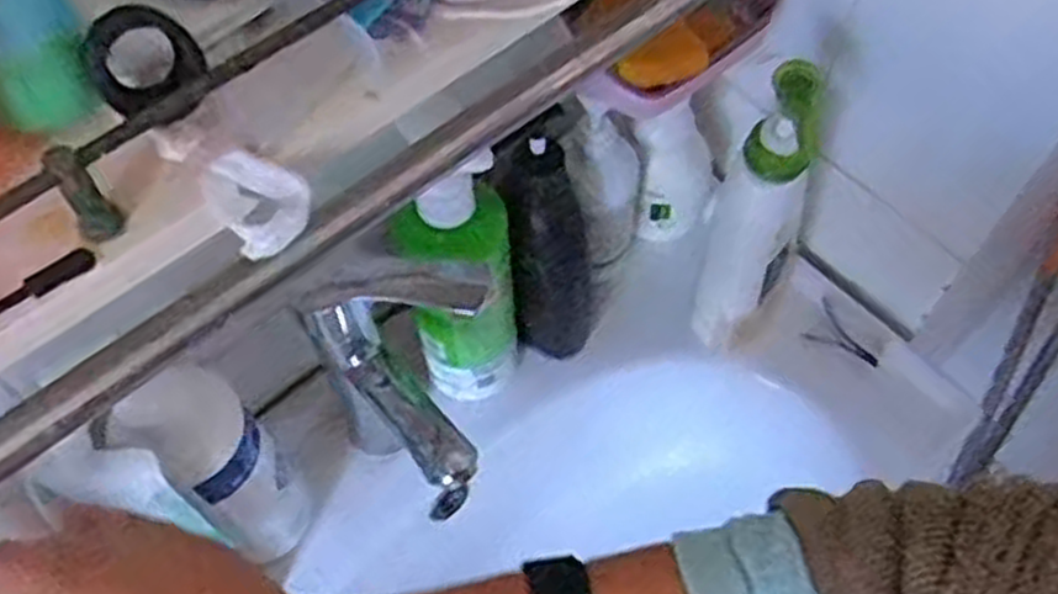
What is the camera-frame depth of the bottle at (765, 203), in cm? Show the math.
Edge pixels: (804, 61), (715, 350)
Real size parallel to the image plane ≈ 18.7 cm
Apparent size = √((804 − 715)² + (350 − 61)²) = 302 px
Focal length ≈ 980 px
Distance from the camera = focal length × real size / apparent size = 980 × 18.7 / 302 = 60.7 cm
